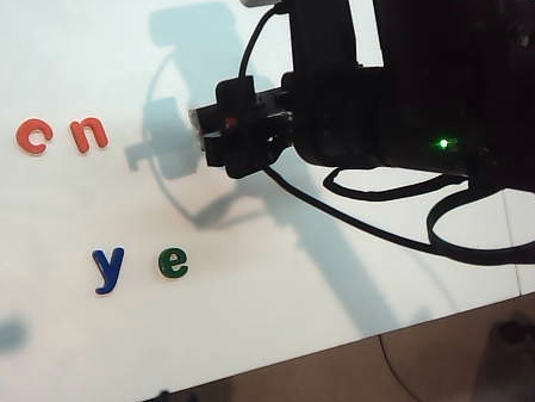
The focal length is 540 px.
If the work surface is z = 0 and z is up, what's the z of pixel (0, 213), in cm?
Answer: 0.0 cm
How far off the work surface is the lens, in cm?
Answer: 39.9 cm
